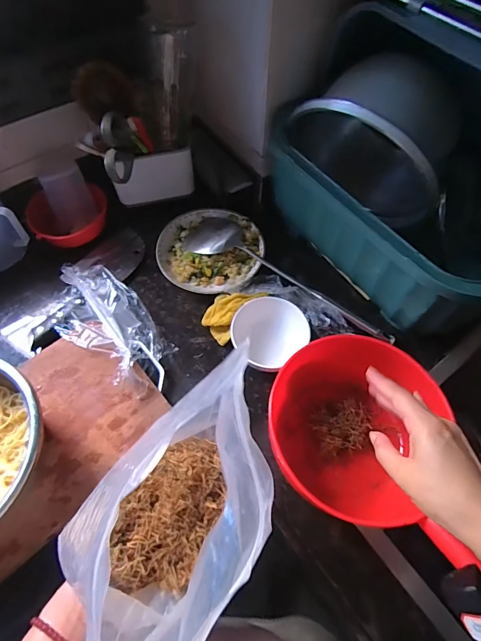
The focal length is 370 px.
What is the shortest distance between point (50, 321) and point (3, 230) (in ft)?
0.59

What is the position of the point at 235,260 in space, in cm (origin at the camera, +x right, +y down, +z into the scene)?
(-0.9, -10.0, 61.6)

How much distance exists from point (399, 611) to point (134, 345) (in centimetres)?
46.5

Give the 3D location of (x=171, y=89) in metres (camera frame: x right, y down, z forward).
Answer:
(-0.101, -0.340, 0.538)

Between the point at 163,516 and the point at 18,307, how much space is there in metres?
0.48

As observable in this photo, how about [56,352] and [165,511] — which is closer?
[165,511]

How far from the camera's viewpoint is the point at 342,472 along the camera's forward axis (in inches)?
19.01

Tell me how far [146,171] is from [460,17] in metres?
0.49

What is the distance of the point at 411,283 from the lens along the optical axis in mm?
463

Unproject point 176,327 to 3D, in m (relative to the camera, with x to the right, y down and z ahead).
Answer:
(-0.105, 0.011, 0.606)

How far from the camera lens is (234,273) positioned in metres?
0.61

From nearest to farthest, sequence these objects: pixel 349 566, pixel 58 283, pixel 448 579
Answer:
pixel 448 579
pixel 349 566
pixel 58 283

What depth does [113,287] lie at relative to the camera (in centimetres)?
58.4

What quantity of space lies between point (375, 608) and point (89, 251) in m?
0.67

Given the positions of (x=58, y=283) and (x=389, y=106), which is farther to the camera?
(x=58, y=283)

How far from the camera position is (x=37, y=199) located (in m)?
0.68

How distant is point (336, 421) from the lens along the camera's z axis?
0.49 m

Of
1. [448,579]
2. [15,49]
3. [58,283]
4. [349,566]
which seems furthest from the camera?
[58,283]

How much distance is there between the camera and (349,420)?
48.9 centimetres

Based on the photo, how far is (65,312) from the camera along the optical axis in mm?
576

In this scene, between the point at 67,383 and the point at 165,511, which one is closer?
the point at 165,511

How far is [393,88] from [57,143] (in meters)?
0.56

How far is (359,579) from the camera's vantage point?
43.5cm
